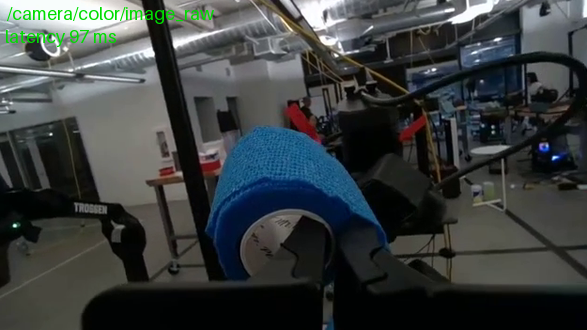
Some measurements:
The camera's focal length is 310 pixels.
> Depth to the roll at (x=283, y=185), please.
0.09 meters
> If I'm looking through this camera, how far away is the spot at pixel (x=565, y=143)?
4.01 meters
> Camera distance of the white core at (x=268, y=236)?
0.10 meters
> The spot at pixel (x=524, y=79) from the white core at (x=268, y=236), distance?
6.10 meters
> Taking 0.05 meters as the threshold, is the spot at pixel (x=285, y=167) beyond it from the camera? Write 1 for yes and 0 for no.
1
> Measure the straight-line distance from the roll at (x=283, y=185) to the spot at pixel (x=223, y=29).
5.17 meters
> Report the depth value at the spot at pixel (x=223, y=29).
4.70 meters
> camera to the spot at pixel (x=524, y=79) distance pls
4.77 meters
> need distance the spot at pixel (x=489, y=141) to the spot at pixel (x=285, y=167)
5.44 meters
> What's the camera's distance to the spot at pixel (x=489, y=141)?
4.62 meters
